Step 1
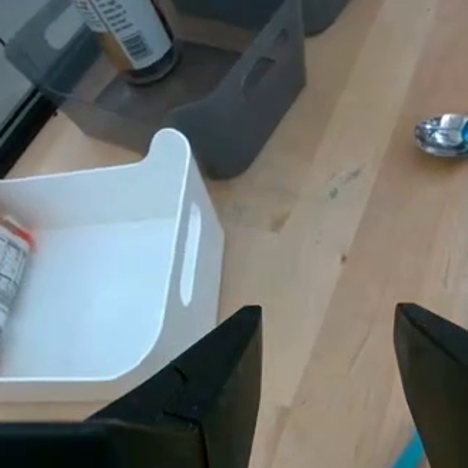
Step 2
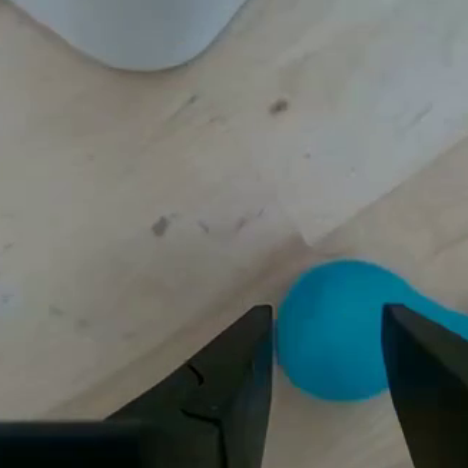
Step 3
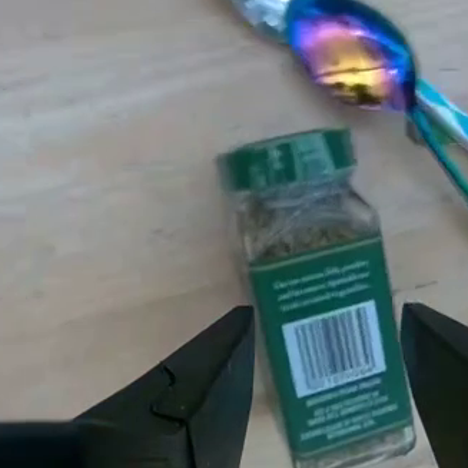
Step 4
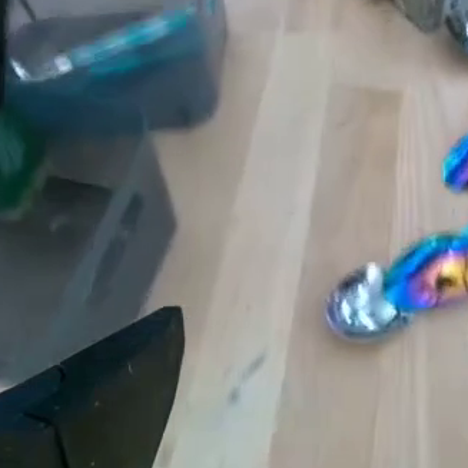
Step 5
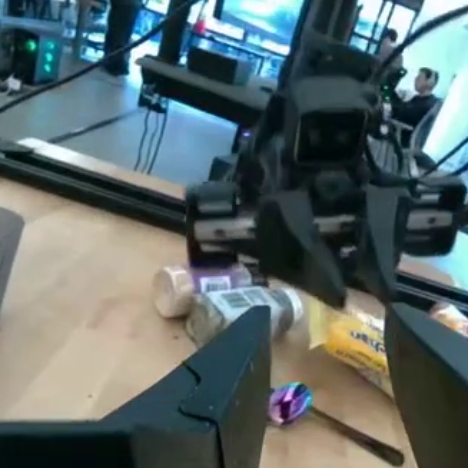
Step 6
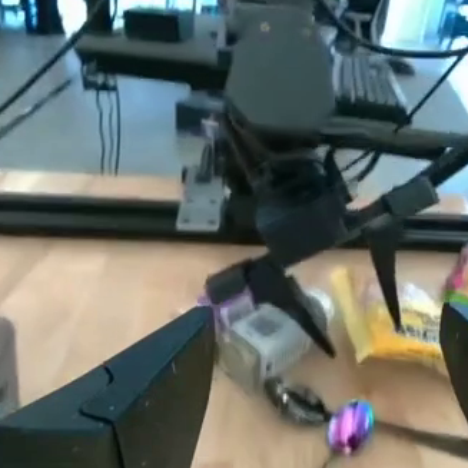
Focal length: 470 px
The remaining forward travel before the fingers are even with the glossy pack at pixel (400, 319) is 215 mm.
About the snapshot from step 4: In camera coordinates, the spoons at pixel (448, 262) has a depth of 233 mm.
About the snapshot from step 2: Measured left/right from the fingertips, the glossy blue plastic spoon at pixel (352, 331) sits 8 mm to the right.
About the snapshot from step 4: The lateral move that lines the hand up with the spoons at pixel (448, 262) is 74 mm to the right.
